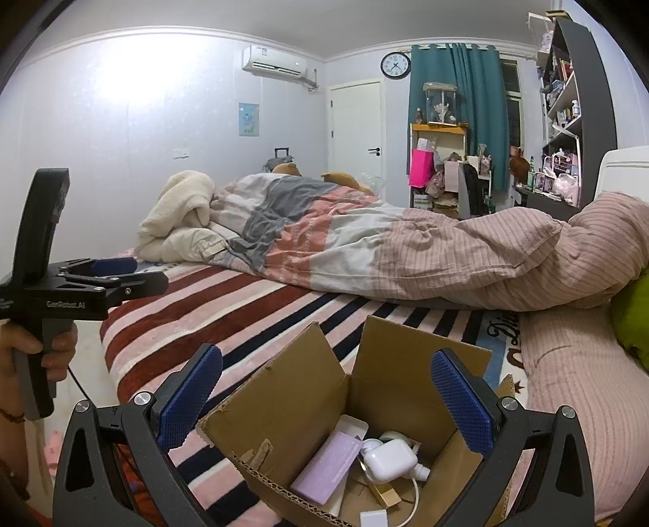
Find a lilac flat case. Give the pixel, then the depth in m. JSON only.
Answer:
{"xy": [324, 465], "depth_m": 0.197}

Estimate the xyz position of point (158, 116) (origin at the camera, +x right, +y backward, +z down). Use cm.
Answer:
(-150.9, -155.5, -146.1)

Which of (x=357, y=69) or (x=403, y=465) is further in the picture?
(x=357, y=69)

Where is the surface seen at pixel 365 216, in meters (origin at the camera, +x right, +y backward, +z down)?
(0.115, -0.671, -0.166)

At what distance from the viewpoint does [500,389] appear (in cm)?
14.9

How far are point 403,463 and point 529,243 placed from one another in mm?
387

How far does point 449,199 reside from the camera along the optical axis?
7.577 feet

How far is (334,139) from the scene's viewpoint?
10.539ft

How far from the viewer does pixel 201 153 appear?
2.05m

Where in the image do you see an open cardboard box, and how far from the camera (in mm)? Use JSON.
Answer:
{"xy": [283, 401], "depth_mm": 184}

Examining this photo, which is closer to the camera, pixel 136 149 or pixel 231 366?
pixel 231 366

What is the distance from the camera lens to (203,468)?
0.22 meters

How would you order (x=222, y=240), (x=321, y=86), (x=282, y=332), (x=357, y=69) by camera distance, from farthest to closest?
1. (x=321, y=86)
2. (x=357, y=69)
3. (x=222, y=240)
4. (x=282, y=332)

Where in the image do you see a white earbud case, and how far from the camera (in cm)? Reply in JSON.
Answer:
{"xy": [391, 453], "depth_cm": 20.1}

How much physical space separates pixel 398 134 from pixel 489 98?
126.7 centimetres

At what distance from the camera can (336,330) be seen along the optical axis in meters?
0.49

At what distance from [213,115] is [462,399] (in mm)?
2804

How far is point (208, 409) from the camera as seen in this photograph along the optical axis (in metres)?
0.31

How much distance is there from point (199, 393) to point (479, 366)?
216 mm

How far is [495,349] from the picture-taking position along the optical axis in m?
0.40

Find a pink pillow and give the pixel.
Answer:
(575, 384)
